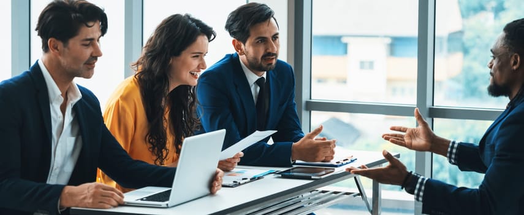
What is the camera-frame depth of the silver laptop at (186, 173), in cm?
242.2
